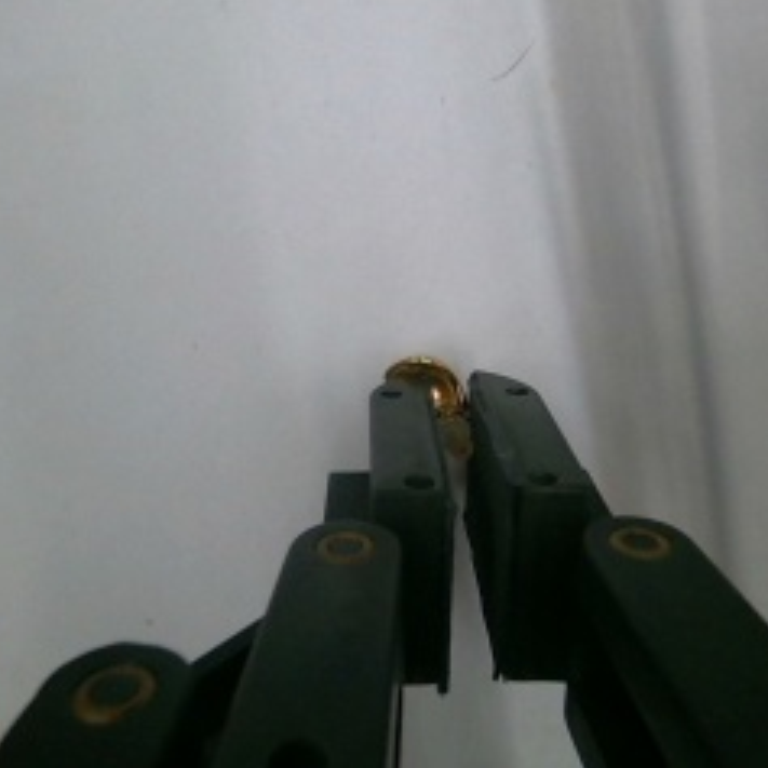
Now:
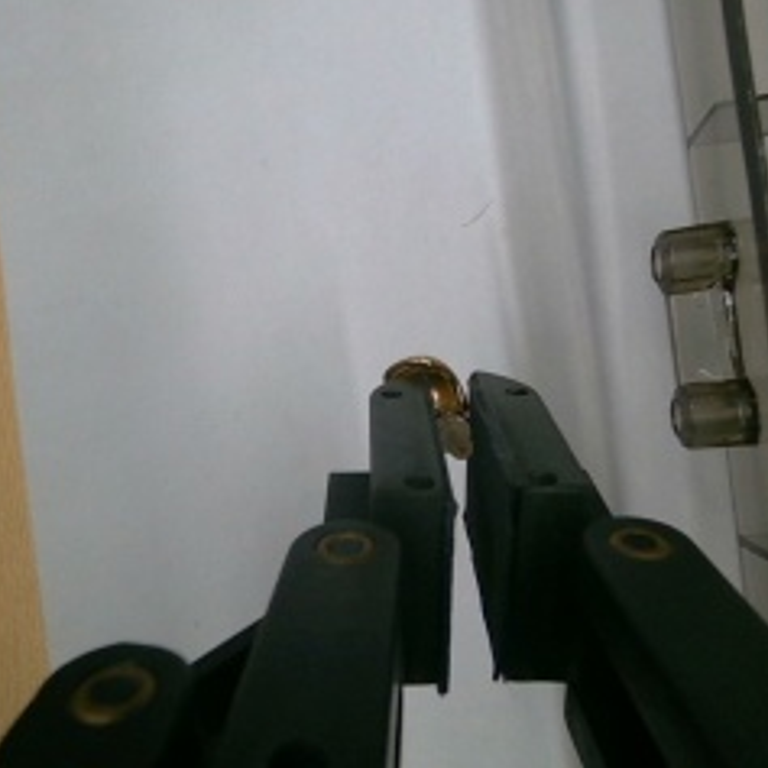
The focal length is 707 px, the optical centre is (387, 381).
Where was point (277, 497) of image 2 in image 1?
[249, 454]
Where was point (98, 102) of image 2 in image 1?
out of view
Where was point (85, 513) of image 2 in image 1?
[5, 477]
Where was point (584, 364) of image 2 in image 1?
[666, 267]
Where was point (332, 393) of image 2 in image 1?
[319, 314]
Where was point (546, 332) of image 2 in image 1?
[611, 223]
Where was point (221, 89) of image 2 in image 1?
out of view
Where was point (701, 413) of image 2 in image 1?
out of view
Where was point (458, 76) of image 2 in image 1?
out of view
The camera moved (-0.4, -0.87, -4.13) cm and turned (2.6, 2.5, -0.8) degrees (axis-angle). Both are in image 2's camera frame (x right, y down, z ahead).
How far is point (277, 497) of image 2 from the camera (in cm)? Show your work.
Match in image 1: (249, 454)
Lens distortion: small
Without the rotation = (249, 454) rotated by (-2.6, -2.5, 0.8) degrees = (215, 485)
Disparity in x = 215 - 277 = -62 px
Pixels from centre = 215 - 387 = -172 px
Depth = (focal length · move right - pixels from centre · move ahead) / disparity = (707 · (-0.4) - (-172) · (-4.13)) / (-62) = (-282.8 - 710.36) / (-62) = -993.16 / (-62) = 16.0 cm
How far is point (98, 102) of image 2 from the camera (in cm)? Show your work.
Match in image 1: out of view, so can't triangulate
Estimated depth ≈ 16.4 cm
